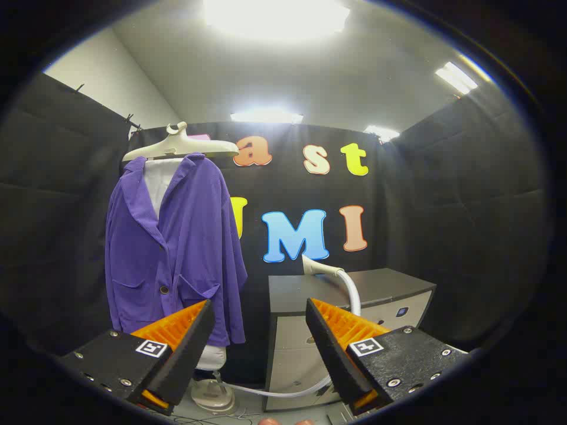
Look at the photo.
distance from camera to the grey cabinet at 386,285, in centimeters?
Around 50.8 centimeters.
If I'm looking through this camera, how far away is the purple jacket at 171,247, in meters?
Around 0.370 meters.
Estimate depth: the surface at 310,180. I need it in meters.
Around 1.112 meters.
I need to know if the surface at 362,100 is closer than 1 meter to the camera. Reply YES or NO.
NO.
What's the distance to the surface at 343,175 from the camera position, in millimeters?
Around 1159 millimeters.
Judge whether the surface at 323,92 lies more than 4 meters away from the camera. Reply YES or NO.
NO.
